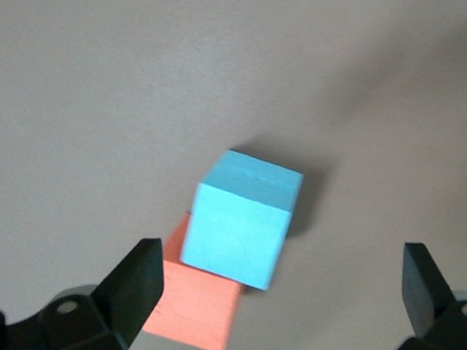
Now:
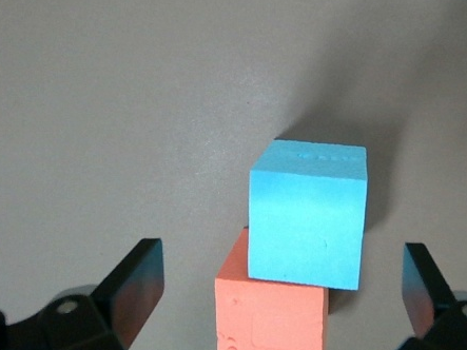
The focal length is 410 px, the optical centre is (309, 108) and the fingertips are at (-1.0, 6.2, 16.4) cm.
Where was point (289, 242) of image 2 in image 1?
[219, 243]
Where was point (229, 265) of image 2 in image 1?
[168, 246]
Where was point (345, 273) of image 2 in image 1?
[256, 274]
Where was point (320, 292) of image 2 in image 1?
[234, 285]
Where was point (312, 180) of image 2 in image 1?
[247, 202]
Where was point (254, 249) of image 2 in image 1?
[190, 241]
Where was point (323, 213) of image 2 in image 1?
[250, 227]
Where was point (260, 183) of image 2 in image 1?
[205, 195]
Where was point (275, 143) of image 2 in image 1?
[228, 154]
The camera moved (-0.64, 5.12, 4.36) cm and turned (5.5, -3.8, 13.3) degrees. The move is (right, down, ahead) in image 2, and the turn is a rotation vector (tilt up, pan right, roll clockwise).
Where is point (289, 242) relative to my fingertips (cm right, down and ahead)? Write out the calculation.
Same point in image 1: (219, 243)
Lens distortion: small
Corrected for the turn = (219, 243) rotated by (-5.5, 3.8, -13.3) degrees = (283, 301)
Parallax in y = 301 - 242 = 59 px
Pixels from centre = 301 - 108 = 193 px
Depth = (focal length * move down - pixels from centre * move ahead) / parallax = (410 * 5.12 - 193 * 4.36) / 59 = (2099.2 - 841.48) / 59 = 1257.72 / 59 = 21.3 cm
Right of the camera = (x - centre x) * depth / focal length = (289 - 309) * 21.3 / 410 = -1.0 cm
Down from the camera = (y - centre y) * depth / focal length = (242 - 108) * 21.3 / 410 = 7.0 cm
From the fingertips = (right, down, depth) - fingertips = (-1.0, 7.0, 21.3) - (-1.0, 6.2, 16.4) = (0.0, 0.8, 4.9) cm
Would the fingertips close on that exact spot? no
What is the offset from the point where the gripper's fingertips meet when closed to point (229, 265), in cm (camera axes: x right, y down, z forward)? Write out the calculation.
Same point in image 1: (168, 246)
Lens distortion: small
Corrected for the turn = (168, 246) rotated by (-5.5, 3.8, -13.3) degrees = (233, 315)
Parallax in y = 315 - 265 = 50 px
Pixels from centre = 315 - 108 = 207 px
Depth = (focal length * move down - pixels from centre * move ahead) / parallax = (410 * 5.12 - 207 * 4.36) / 50 = (2099.2 - 902.52) / 50 = 1196.68 / 50 = 23.9 cm
Right of the camera = (x - centre x) * depth / focal length = (229 - 309) * 23.9 / 410 = -4.7 cm
Down from the camera = (y - centre y) * depth / focal length = (265 - 108) * 23.9 / 410 = 9.2 cm
From the fingertips = (right, down, depth) - fingertips = (-4.7, 9.2, 23.9) - (-1.0, 6.2, 16.4) = (-3.7, 3.0, 7.5) cm
Would the fingertips close on that exact spot? no
